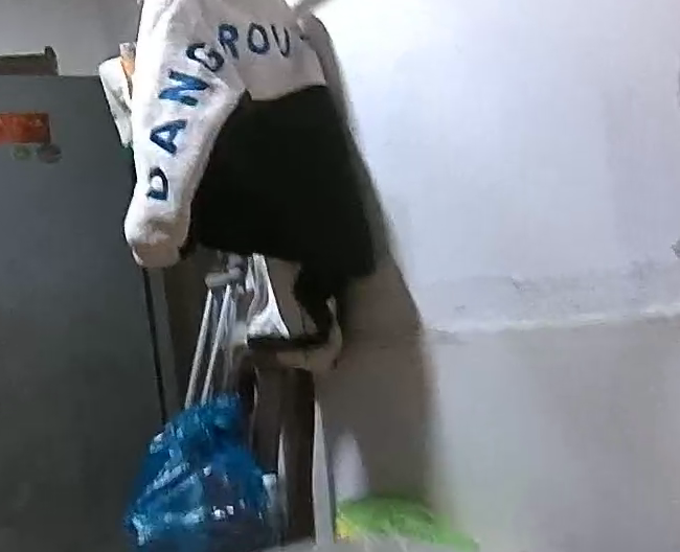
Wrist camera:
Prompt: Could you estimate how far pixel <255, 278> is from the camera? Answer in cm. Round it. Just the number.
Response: 160

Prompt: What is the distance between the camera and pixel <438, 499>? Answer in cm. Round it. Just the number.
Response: 134

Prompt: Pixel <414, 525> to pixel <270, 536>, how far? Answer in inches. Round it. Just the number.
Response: 17

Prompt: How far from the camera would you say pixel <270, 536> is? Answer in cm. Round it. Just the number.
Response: 158

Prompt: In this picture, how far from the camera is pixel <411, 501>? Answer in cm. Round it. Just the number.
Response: 137

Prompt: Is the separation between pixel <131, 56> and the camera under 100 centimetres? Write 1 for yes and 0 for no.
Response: 0

